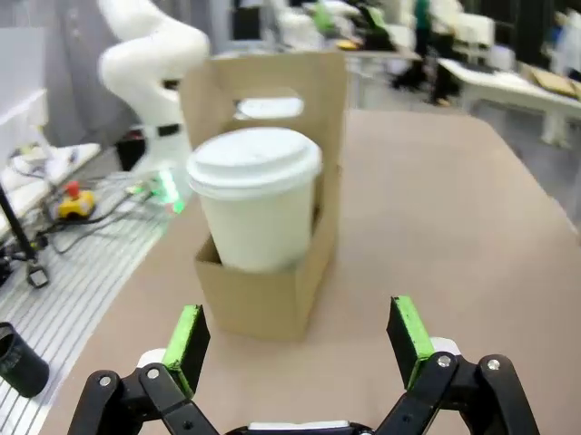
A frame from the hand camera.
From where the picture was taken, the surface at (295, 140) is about 8.7 inches away.
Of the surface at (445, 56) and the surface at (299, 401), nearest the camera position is the surface at (299, 401).
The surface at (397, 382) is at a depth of 9.6 inches.
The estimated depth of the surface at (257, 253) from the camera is 9.1 inches.
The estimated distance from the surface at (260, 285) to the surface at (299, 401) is 3.9 inches.
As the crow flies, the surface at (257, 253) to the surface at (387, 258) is 7.5 inches.
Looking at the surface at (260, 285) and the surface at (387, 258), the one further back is the surface at (387, 258).
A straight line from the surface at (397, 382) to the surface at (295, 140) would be 8.2 inches long.
